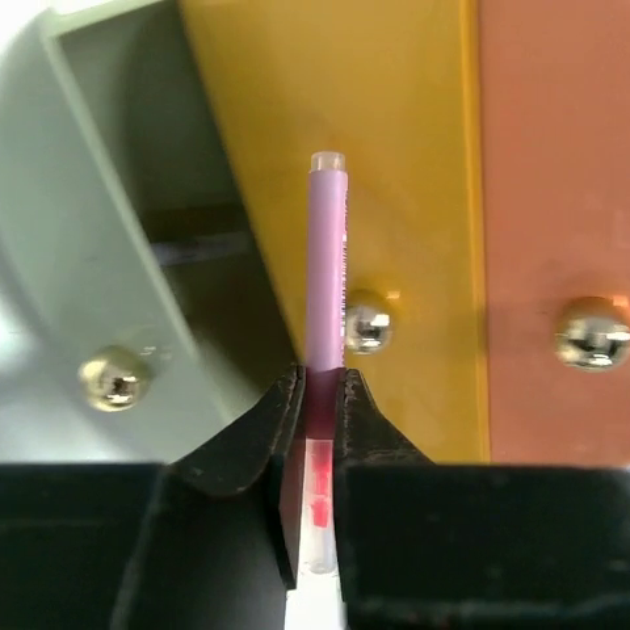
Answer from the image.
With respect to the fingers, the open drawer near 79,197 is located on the left.
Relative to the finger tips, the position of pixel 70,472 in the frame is lower.
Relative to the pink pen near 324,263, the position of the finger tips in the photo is lower.
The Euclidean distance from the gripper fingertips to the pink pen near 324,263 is 3.8 cm.
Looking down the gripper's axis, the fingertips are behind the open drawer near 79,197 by 3.3 cm.
